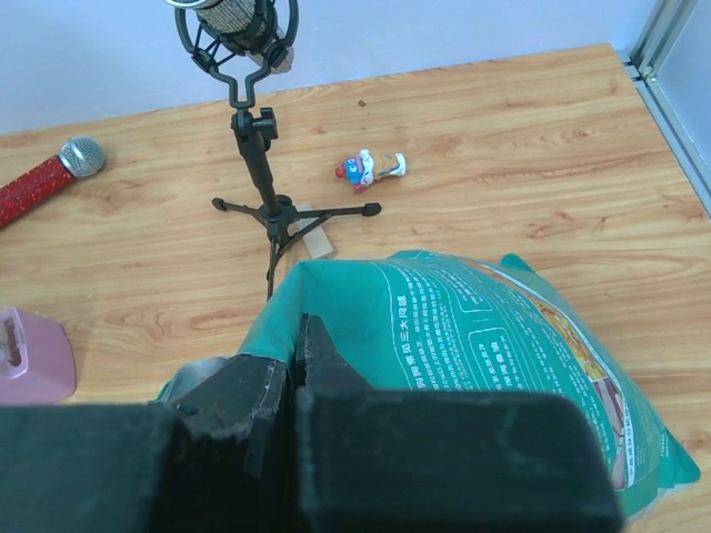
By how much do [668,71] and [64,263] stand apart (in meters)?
0.805

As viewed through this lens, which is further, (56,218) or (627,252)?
(56,218)

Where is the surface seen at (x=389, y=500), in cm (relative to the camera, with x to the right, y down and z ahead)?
(0.2, 1.5, 3.1)

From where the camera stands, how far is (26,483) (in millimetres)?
30

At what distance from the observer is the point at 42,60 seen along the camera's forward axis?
58.0 centimetres

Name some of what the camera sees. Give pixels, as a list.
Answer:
- bag [473,344]

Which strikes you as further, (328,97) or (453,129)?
(328,97)

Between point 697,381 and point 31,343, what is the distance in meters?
0.619

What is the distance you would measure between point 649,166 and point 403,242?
291 mm

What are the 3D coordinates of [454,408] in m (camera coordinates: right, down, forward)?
(0.007, 0.010, 0.035)

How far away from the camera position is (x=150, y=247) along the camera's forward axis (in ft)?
1.807

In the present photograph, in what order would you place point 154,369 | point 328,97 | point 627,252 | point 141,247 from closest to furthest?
point 154,369 < point 627,252 < point 141,247 < point 328,97

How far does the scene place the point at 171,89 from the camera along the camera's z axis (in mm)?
641

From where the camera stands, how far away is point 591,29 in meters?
0.642

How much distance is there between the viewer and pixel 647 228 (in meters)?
0.520

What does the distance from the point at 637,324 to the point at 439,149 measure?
0.284 m

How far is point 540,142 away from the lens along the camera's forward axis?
0.587 metres

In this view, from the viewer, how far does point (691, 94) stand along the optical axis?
2.026ft
